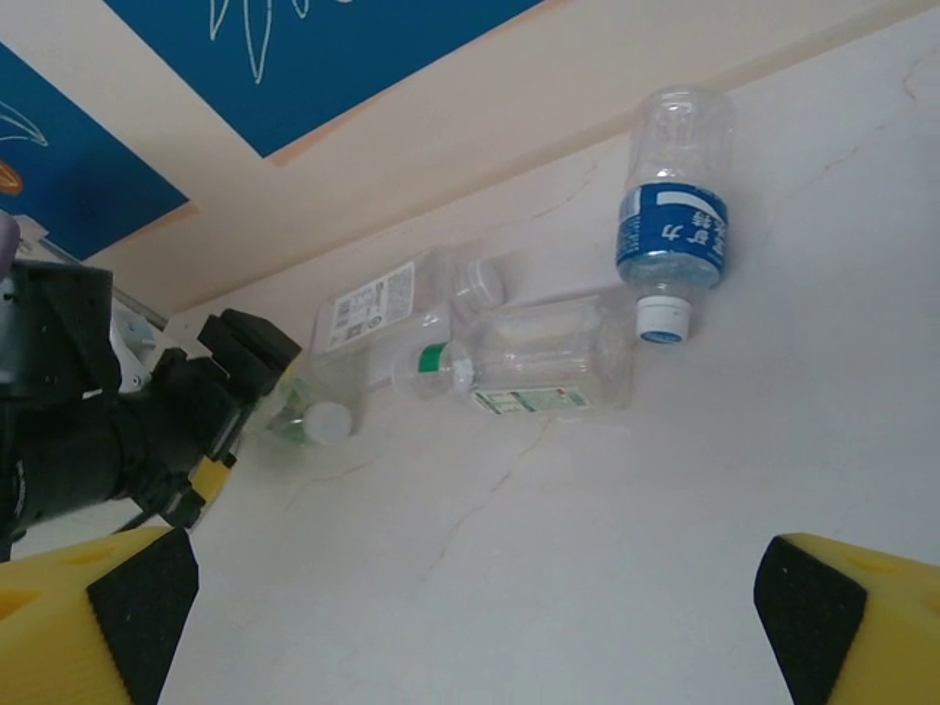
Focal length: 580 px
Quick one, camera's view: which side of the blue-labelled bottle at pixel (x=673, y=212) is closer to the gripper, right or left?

Left

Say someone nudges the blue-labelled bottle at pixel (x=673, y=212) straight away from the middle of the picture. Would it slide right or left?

Right

